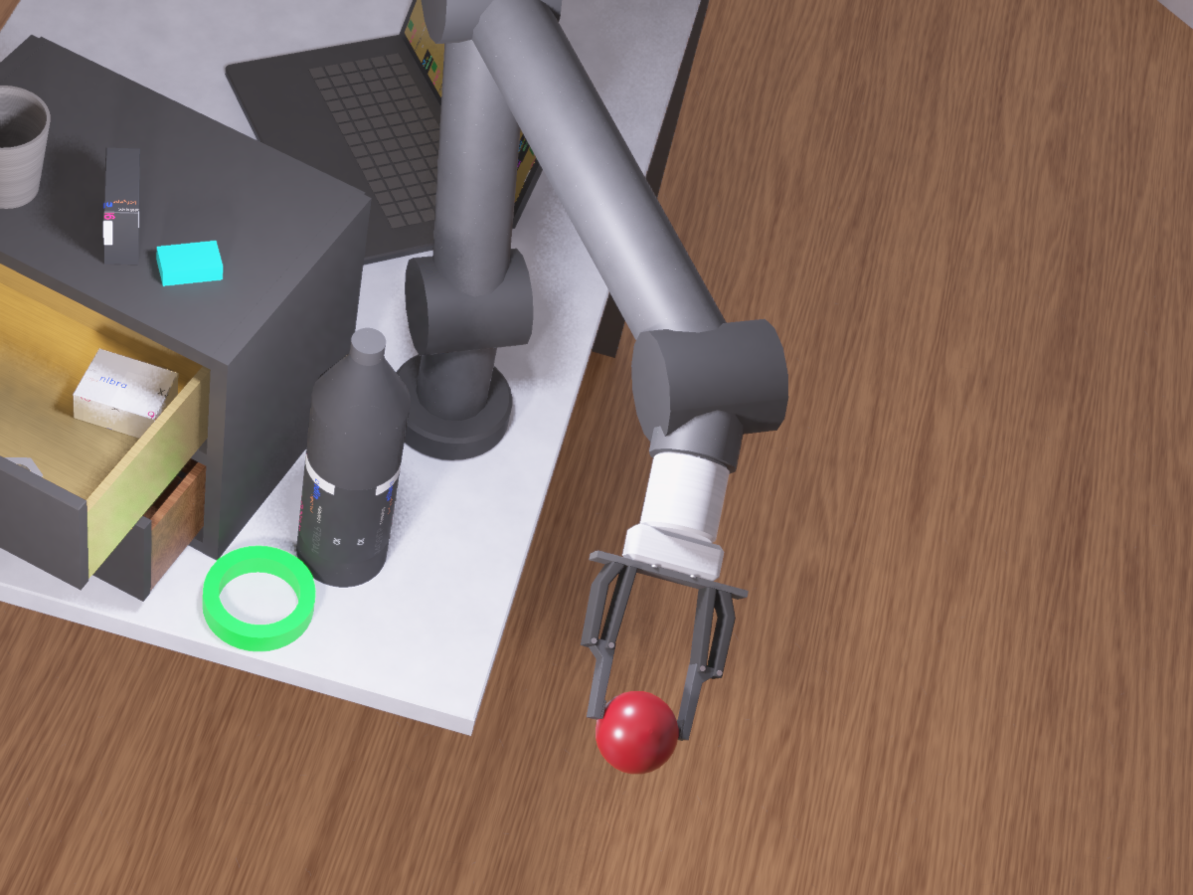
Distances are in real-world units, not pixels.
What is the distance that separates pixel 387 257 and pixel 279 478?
12.90 inches

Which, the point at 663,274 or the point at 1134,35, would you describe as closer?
the point at 663,274

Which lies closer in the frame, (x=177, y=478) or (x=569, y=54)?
(x=569, y=54)

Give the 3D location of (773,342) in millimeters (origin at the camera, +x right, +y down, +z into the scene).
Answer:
(146, -86, 1807)

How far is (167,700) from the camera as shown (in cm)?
284.2

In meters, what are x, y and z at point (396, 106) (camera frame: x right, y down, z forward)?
(-0.230, -0.391, 2.524)

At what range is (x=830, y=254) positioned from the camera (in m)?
3.557

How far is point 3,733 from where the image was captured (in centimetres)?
277.4

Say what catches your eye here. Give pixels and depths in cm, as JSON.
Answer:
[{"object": "bottle", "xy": [352, 464], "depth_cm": 196.5}, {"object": "block", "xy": [189, 263], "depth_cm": 192.9}]

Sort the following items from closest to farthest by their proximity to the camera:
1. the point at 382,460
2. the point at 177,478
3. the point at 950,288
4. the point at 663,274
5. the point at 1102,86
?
the point at 663,274, the point at 382,460, the point at 177,478, the point at 950,288, the point at 1102,86

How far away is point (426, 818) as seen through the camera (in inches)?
110.13

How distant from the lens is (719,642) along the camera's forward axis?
1.791 m

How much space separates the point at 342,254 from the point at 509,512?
1.087 ft

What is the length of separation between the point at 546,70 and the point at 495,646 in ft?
1.847

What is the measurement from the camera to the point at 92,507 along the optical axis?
182.3 centimetres

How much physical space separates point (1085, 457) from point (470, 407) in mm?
1456

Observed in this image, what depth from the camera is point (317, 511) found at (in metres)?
2.034

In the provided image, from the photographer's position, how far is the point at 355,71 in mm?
2549
